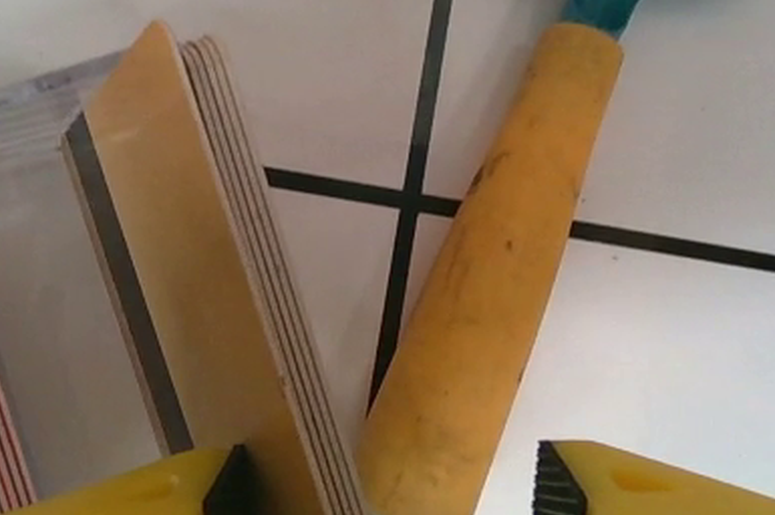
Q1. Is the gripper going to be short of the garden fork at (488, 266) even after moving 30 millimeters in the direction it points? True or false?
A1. True.

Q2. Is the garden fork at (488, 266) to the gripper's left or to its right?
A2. The answer is right.

